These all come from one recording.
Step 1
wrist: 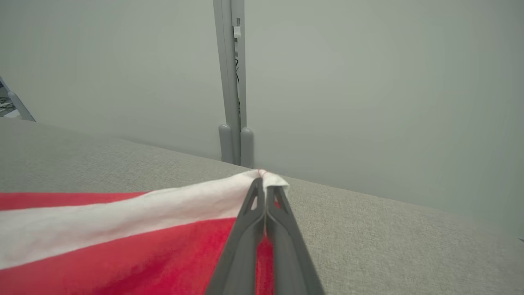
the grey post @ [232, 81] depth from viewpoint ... 526 mm
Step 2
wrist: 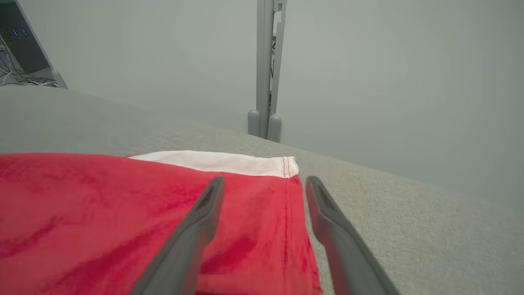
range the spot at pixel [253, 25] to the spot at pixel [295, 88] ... 179 mm
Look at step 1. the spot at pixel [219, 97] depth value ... 561 mm
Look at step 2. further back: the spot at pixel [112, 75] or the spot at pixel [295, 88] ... the spot at pixel [112, 75]
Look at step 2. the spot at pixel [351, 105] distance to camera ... 503 mm
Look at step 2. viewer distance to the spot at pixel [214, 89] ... 628 mm
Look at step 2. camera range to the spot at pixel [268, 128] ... 657 mm
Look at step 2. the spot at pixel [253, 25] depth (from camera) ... 482 mm
